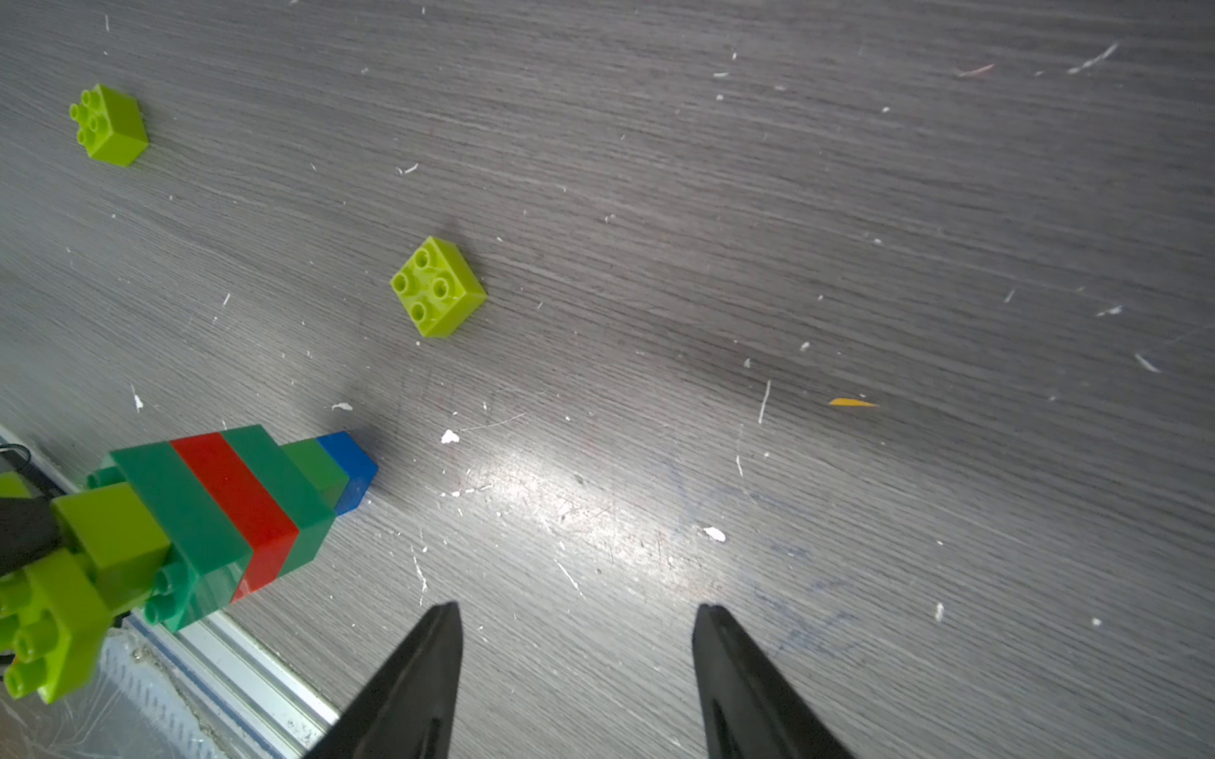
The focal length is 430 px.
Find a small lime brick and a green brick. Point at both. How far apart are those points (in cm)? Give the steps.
Small lime brick: pixel (440, 293), depth ≈ 20.1 cm
Green brick: pixel (250, 441), depth ≈ 20.3 cm
Difference across the image ≈ 11.2 cm
Depth difference = 20.3 - 20.1 = 0.2 cm
Total distance = sqrt(difference across the image^2 + depth difference^2) = sqrt(11.2^2 + 0.2^2) = 11.2 cm
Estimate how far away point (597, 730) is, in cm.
21.2
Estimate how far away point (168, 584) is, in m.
0.15
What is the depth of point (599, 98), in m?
0.19
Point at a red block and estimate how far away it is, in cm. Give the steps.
Location: (267, 528)
Opposite edges: (213, 433), (271, 580)
Apparent span = sqrt((271 - 213)^2 + (580 - 433)^2) = 158 px
True span ≈ 6.7 cm
Depth = focal length * true span / apparent span = 430 * 6.7 / 158 = 18.2 cm
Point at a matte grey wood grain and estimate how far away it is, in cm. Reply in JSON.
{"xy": [841, 219], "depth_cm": 15.8}
